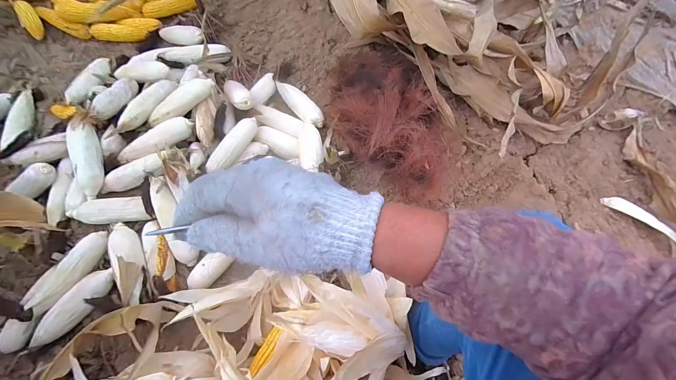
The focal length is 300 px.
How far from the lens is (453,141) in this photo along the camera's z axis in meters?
0.708

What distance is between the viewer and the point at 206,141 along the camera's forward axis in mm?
790

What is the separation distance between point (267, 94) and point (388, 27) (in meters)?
0.397

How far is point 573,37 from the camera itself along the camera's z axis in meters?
0.914

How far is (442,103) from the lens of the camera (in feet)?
2.235

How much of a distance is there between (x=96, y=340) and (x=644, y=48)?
5.592 ft

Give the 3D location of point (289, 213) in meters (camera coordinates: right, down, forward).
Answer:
(-0.032, 0.016, 0.197)

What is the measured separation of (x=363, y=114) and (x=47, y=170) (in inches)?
31.44

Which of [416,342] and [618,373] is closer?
[618,373]

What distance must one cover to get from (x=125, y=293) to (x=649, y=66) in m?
1.498

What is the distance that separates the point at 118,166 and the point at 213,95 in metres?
0.305

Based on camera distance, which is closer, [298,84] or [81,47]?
[298,84]

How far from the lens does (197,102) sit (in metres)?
0.808

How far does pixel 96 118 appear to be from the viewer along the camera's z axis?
76.4 cm

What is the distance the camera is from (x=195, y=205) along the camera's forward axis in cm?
22.2

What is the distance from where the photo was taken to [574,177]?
73.6 centimetres

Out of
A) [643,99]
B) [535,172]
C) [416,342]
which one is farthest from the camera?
[643,99]

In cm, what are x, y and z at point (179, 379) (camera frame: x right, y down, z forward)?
(-28.9, 34.7, 54.3)

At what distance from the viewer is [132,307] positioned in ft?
1.816

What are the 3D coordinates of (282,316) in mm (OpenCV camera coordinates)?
(-85, 194, 455)

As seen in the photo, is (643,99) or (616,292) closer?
(616,292)

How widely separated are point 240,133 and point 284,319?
49.9cm

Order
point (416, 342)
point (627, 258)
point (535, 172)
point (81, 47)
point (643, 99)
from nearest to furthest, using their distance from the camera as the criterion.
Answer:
point (627, 258) < point (416, 342) < point (535, 172) < point (643, 99) < point (81, 47)
